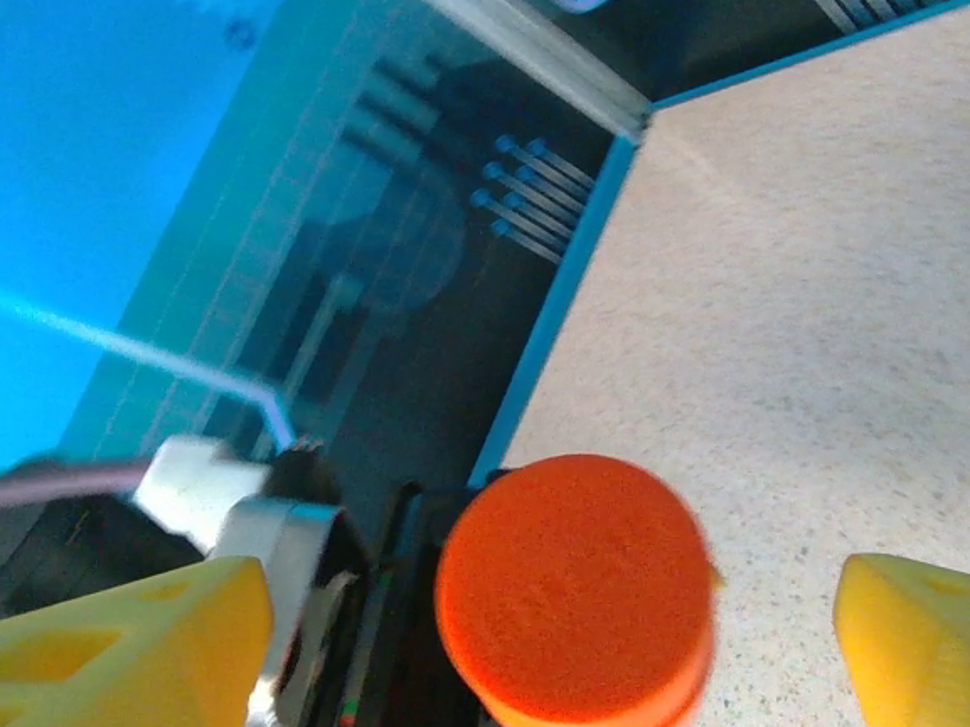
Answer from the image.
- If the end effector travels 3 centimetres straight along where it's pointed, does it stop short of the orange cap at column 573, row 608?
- no
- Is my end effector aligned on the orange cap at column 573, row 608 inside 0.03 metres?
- yes
